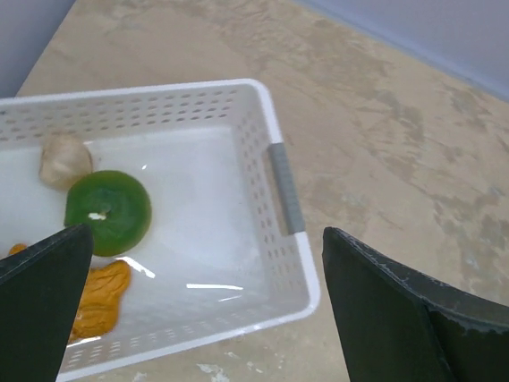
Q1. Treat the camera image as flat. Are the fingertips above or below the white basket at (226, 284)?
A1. above

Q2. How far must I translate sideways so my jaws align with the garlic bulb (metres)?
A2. left: 0.131

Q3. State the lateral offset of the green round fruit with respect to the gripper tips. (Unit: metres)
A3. left: 0.090

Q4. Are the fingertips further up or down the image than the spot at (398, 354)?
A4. up

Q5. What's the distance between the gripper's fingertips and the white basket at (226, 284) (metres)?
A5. 0.243

